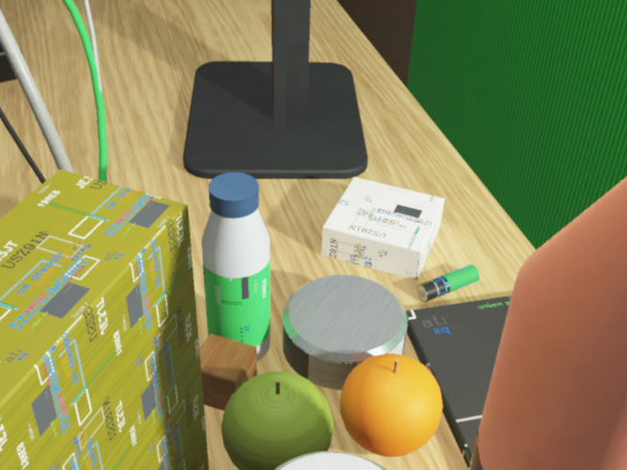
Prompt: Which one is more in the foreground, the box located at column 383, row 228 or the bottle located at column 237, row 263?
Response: bottle

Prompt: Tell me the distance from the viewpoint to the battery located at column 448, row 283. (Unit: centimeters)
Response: 60.7

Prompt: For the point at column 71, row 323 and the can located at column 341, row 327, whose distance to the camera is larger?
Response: can located at column 341, row 327

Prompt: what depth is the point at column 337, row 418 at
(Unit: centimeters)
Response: 51.9

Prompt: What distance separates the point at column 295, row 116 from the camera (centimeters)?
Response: 78.4

